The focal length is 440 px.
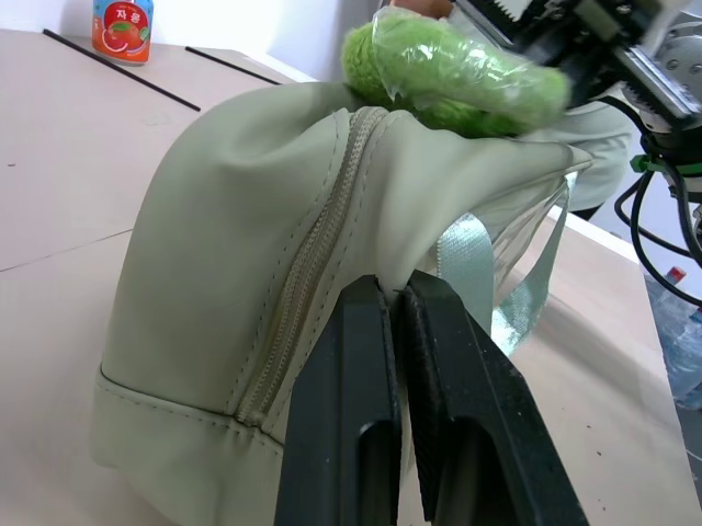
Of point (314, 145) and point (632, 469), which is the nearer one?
point (314, 145)

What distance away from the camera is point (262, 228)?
0.373ft

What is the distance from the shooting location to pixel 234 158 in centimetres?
11.2

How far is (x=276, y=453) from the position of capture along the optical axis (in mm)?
115

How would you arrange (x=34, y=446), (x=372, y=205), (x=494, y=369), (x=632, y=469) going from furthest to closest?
(x=632, y=469) → (x=34, y=446) → (x=372, y=205) → (x=494, y=369)

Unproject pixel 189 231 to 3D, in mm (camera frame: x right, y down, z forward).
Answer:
(-44, -8, 114)

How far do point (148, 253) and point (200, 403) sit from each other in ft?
0.144

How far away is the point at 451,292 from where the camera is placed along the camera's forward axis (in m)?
0.082

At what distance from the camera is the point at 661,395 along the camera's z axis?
351 millimetres

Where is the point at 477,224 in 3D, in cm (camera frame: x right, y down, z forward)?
(3.4, -1.1, 11.8)

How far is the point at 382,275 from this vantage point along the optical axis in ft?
0.319

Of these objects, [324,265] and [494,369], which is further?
[324,265]

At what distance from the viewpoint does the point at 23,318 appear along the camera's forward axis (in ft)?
0.646

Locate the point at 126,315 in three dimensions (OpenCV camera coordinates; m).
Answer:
(-0.063, 0.015, 0.119)

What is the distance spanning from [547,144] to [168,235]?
0.380ft

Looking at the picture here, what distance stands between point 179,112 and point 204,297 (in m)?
0.415

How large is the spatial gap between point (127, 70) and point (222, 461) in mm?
538

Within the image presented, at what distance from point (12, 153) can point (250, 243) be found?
283mm

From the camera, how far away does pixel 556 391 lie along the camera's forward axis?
0.302 m

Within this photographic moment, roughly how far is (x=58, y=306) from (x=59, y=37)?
0.462 metres

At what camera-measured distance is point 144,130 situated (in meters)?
0.397

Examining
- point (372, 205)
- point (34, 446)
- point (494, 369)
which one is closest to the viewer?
point (494, 369)

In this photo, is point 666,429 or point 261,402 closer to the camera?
point 261,402
